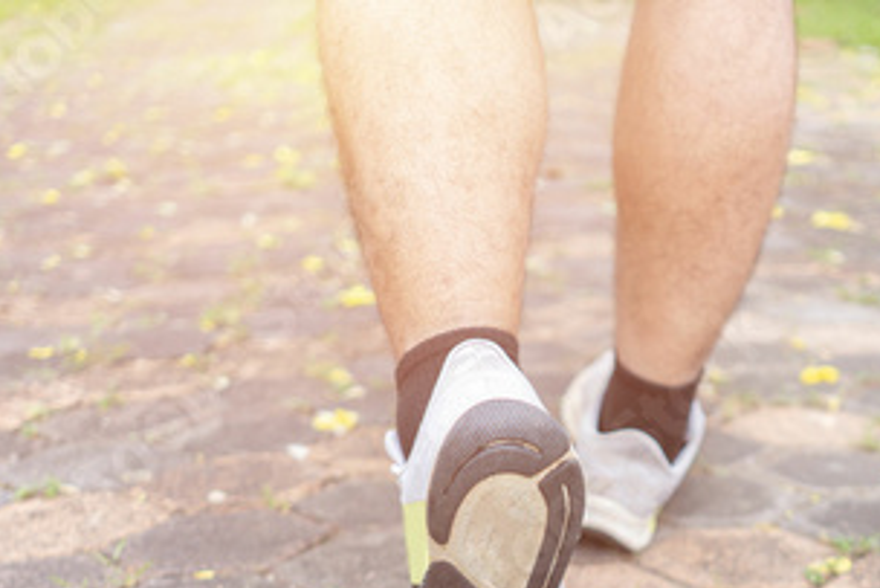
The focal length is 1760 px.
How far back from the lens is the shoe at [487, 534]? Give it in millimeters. 1082mm
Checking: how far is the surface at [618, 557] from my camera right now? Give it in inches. 57.4in
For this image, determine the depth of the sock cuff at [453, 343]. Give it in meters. 1.115m
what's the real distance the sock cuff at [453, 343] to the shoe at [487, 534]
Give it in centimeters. 12.7cm
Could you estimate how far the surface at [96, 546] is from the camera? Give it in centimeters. 146.4cm
